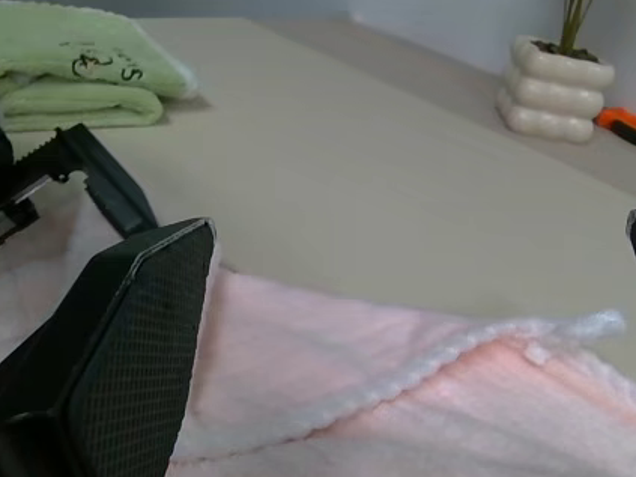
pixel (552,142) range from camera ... 54.9 cm.
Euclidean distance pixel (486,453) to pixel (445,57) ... 64.5 cm.
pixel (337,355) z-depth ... 25.0 cm.
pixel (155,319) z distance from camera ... 7.8 cm.
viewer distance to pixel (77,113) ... 41.1 cm.
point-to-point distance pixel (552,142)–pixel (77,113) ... 41.2 cm.
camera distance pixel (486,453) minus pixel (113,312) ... 14.7 cm.
